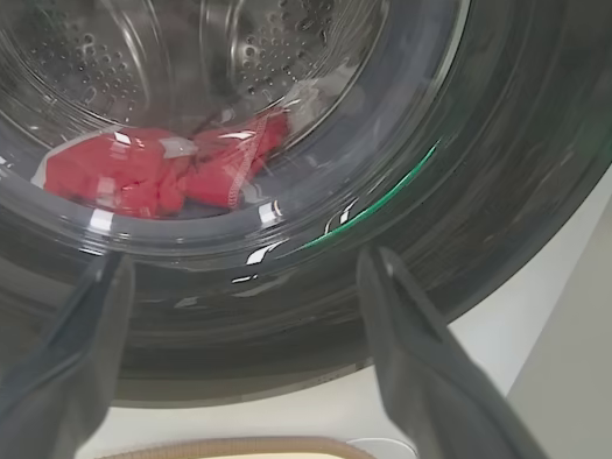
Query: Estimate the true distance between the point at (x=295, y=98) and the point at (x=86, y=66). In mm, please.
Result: About 138 mm.
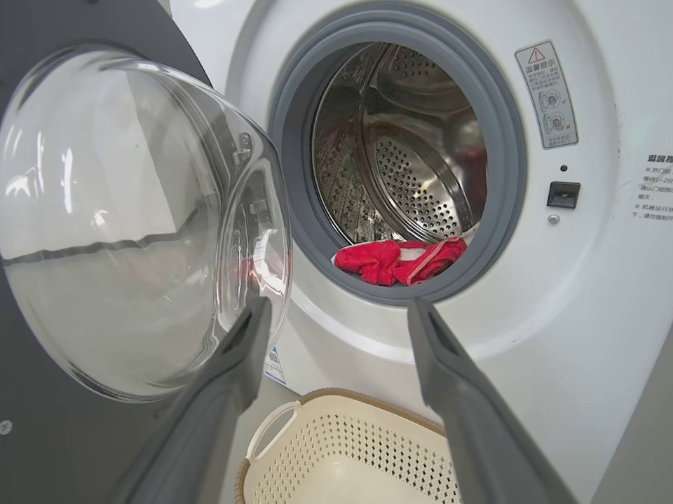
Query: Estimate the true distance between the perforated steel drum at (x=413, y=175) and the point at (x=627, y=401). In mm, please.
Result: About 563 mm.
